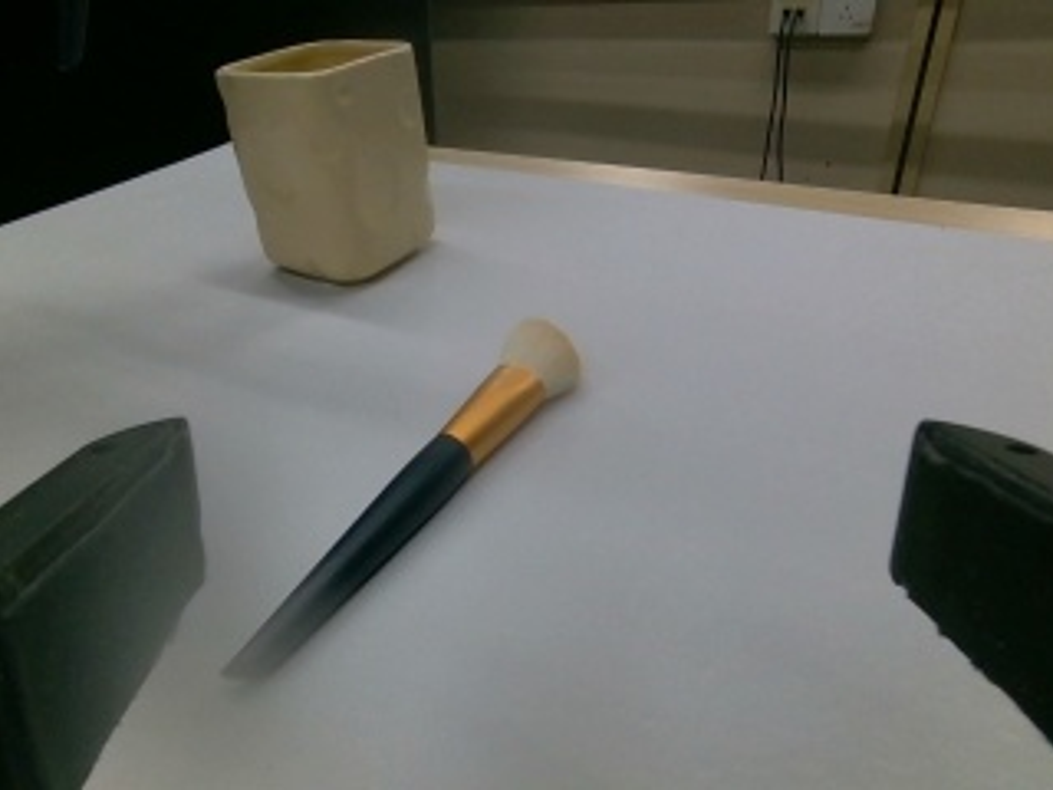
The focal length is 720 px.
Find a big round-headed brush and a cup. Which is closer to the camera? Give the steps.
Big round-headed brush: pixel (534, 373), depth ~ 27.1 cm
Cup: pixel (324, 103), depth ~ 32.7 cm
Depths: 27.1 < 32.7
Closer to the camera: big round-headed brush
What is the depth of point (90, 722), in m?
0.066
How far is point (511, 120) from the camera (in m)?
1.681
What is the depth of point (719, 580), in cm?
20.1
